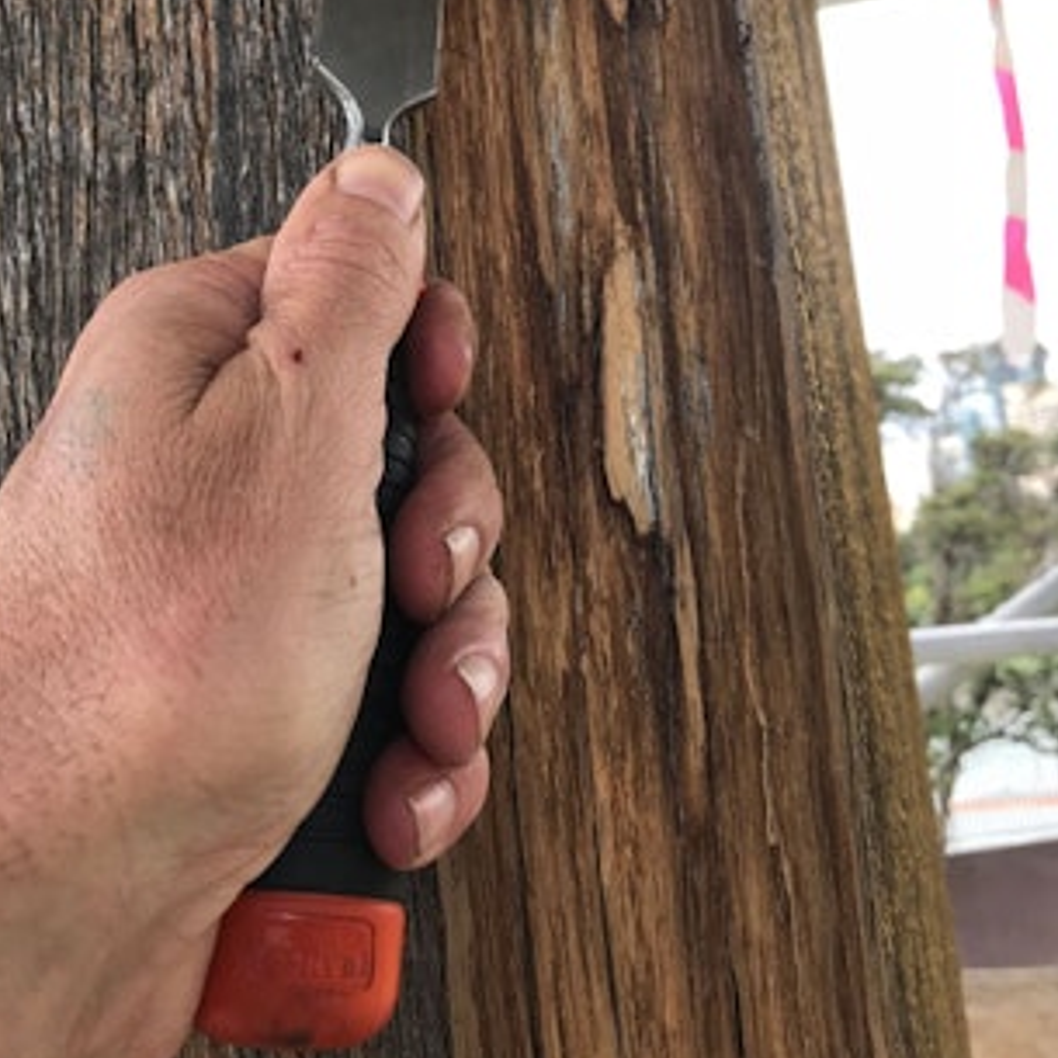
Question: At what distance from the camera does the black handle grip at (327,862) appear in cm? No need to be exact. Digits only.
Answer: 34

